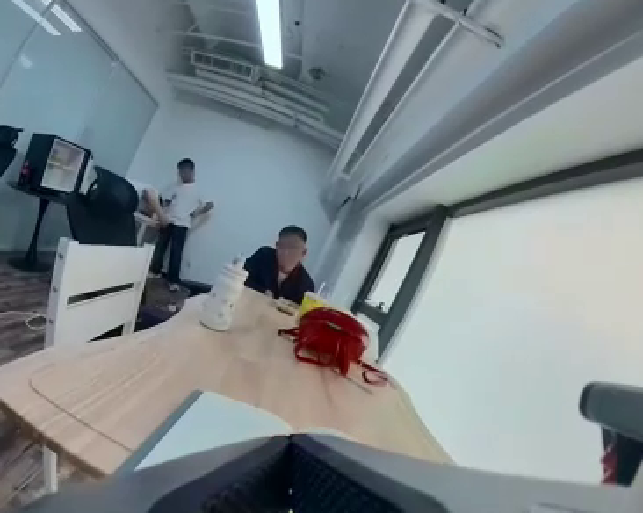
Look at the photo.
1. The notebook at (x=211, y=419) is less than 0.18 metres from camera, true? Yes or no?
No.
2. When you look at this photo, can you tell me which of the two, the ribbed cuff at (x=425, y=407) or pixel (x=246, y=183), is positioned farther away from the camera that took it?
Can't see any ribbed cuff.
